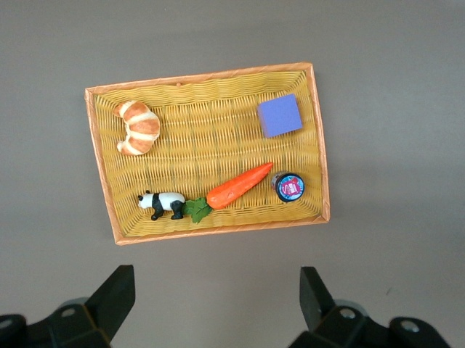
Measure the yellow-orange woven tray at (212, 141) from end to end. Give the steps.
True size: about 39.7 cm
Edges: (98, 167), (323, 140)
Size in the image = sqrt((323 - 98)^2 + (167 - 140)^2) = 227 px
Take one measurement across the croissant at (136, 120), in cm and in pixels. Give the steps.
True size: about 9.4 cm
Edges: (135, 101), (140, 153)
Size in the image = sqrt((140 - 135)^2 + (153 - 101)^2) = 52 px
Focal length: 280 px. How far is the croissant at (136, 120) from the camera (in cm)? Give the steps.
Depth = focal length * true size / size in the image = 280 * 9.4 / 52 = 50.6 cm
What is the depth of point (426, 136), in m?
0.549
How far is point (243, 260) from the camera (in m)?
0.576
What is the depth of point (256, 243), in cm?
57.2
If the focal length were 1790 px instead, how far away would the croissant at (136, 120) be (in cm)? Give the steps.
Depth = focal length * true size / size in the image = 1790 * 9.4 / 52 = 323.6 cm
